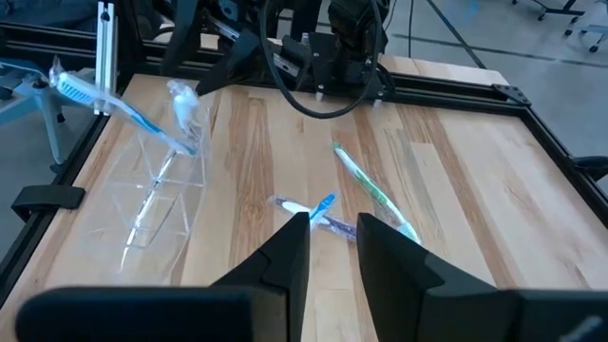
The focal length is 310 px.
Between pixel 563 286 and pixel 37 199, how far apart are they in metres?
0.61

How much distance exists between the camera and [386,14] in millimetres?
458

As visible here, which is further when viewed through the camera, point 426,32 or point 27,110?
point 426,32

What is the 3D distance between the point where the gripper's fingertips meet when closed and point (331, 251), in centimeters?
25.5

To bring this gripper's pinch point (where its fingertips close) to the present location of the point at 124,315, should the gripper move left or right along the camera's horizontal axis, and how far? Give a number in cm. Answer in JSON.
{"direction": "left", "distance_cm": 3.1}

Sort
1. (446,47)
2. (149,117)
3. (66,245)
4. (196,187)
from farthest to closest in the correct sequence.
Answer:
(446,47) > (149,117) > (196,187) > (66,245)

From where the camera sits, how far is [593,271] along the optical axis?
15.63 inches

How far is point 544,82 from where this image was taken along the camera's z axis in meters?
2.93

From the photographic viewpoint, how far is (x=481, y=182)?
1.548ft

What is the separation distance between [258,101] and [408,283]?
48.0 centimetres

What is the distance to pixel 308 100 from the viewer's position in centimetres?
53.6

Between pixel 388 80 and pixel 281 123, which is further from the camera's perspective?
pixel 388 80

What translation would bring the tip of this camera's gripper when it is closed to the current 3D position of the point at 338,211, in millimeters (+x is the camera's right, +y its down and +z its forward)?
(34, 31, 282)

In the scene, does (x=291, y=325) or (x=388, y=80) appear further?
(x=388, y=80)

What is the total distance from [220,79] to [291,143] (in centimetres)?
18.2

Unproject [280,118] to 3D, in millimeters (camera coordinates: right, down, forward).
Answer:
(-37, -87, 493)

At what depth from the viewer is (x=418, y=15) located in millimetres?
3571

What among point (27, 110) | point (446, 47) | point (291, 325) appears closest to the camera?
point (291, 325)

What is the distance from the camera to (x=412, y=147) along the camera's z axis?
0.50 m

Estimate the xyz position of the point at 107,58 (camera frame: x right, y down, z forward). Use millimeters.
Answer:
(-275, -160, 429)

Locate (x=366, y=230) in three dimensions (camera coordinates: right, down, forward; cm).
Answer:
(1.8, 1.7, 9.1)

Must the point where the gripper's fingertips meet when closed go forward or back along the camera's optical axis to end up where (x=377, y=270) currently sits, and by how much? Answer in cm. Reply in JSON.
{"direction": "back", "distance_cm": 2.7}

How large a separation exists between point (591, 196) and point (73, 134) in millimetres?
1800

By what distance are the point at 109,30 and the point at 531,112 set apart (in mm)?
752

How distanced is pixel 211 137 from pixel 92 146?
149mm

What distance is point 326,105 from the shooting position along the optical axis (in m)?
0.54

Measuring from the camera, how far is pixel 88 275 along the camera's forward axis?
0.29 meters
